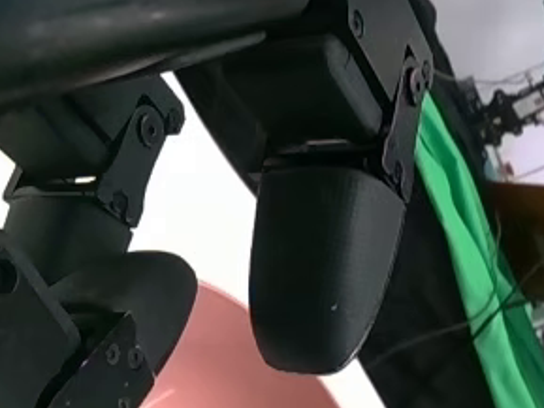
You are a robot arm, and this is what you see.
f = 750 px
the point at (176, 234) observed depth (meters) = 0.48
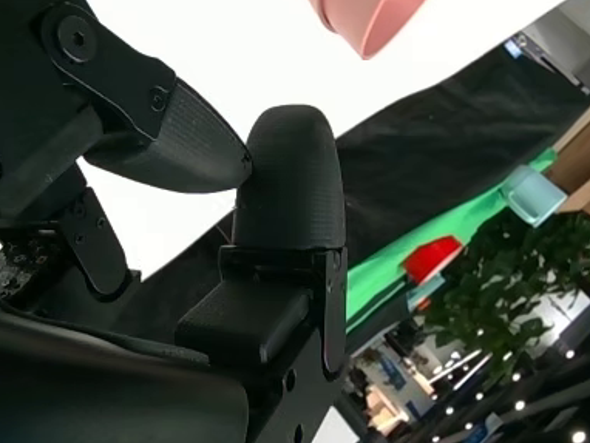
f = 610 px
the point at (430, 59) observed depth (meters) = 0.63
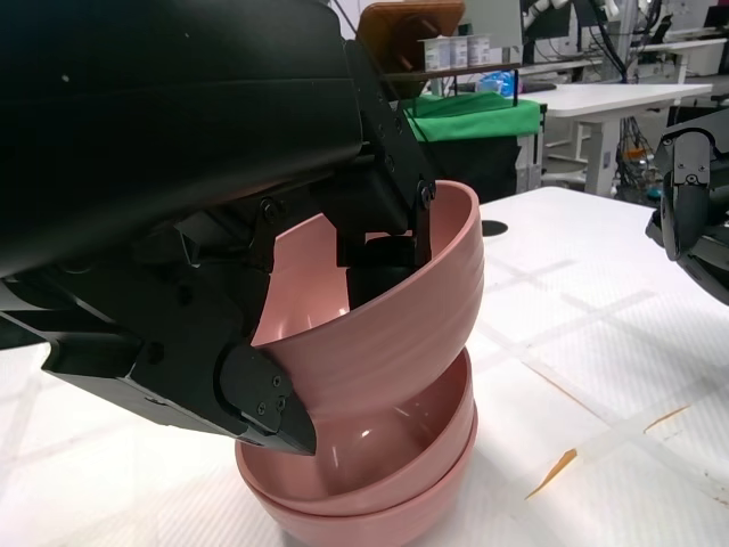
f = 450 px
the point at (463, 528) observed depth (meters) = 0.23
